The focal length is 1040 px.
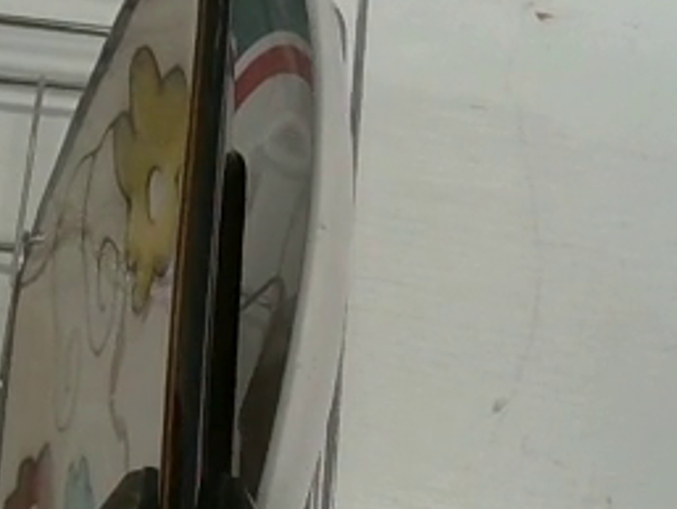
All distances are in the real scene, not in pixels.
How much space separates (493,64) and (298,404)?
28.6 centimetres

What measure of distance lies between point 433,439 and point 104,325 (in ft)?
0.629

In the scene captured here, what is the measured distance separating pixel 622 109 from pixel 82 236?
25.8 centimetres

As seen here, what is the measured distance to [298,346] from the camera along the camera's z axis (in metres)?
0.155

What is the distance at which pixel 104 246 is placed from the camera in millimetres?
204

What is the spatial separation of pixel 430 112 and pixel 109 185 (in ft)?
0.717

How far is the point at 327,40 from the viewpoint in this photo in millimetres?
183

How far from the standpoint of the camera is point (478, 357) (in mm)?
375

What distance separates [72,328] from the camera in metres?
0.220

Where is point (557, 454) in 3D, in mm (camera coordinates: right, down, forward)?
(76, 71, 366)

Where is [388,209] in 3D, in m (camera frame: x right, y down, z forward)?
(0.018, -0.016, 0.389)

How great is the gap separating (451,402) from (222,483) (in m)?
0.245

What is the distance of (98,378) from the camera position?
0.194 metres

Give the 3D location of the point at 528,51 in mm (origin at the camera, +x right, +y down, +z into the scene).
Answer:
(72, -77, 419)

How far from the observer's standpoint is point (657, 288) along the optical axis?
0.393 m

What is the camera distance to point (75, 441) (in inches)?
8.12

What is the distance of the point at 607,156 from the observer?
0.409 meters
